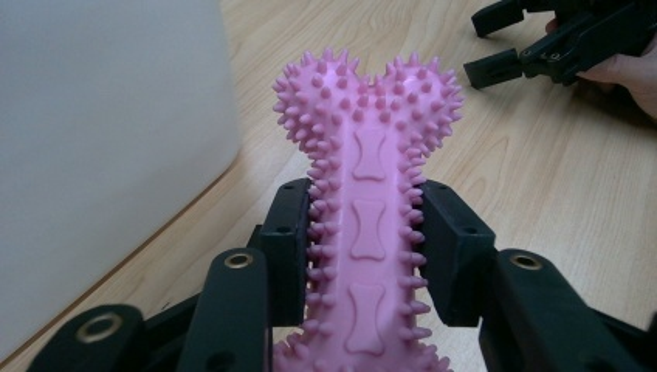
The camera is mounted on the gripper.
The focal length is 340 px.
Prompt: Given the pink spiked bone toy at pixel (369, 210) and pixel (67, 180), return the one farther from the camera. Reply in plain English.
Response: Comparing pixel (67, 180) and the pink spiked bone toy at pixel (369, 210), the more distant object is pixel (67, 180).

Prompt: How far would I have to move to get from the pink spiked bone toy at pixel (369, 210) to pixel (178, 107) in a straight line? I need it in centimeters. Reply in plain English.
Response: The estimated distance from pixel (178, 107) to the pink spiked bone toy at pixel (369, 210) is 11 centimeters.

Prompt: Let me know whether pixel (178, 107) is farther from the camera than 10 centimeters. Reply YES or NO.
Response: YES.

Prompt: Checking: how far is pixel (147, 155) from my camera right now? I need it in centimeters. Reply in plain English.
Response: The distance between the lens and pixel (147, 155) is 15 centimeters.

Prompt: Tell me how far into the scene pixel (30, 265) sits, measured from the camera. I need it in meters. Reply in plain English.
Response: From the viewpoint of this photo, pixel (30, 265) is 0.13 meters away.

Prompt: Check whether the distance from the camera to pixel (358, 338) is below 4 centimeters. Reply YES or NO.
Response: NO.

